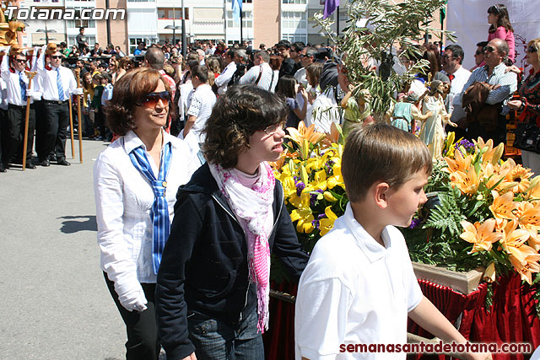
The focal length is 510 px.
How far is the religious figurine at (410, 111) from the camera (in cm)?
329.1
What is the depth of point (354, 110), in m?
3.29
